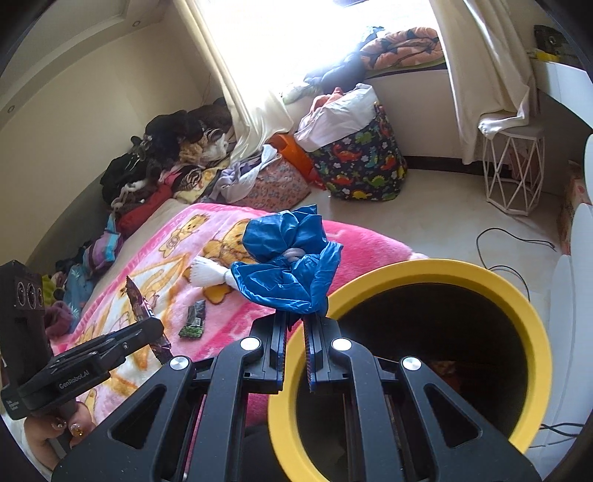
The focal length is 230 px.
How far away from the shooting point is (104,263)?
0.98 meters

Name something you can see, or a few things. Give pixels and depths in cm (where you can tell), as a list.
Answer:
- yellow bin (534, 326)
- cable (504, 230)
- crumpled blue plastic bag (287, 263): 11.2 cm

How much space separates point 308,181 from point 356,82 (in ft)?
2.72

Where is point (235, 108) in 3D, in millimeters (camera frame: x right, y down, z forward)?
(-498, -1125, 1611)

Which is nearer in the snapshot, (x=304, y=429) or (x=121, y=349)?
(x=121, y=349)

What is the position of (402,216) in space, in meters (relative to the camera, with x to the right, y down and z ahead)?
(0.546, -0.139, 1.064)

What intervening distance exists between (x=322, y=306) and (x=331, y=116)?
1074 millimetres

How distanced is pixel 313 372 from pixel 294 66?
2.17 meters

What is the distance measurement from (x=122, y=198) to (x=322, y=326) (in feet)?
6.23

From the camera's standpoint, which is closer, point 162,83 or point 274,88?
point 274,88

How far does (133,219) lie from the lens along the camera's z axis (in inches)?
52.36

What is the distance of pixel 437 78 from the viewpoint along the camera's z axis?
0.77 metres

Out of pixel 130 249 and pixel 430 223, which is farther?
pixel 130 249

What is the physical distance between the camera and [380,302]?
0.25 meters

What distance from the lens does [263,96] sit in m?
1.50

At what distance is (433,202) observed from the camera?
1.03 metres

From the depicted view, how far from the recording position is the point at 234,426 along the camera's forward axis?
4.4cm

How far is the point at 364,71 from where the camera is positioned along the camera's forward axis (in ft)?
3.33
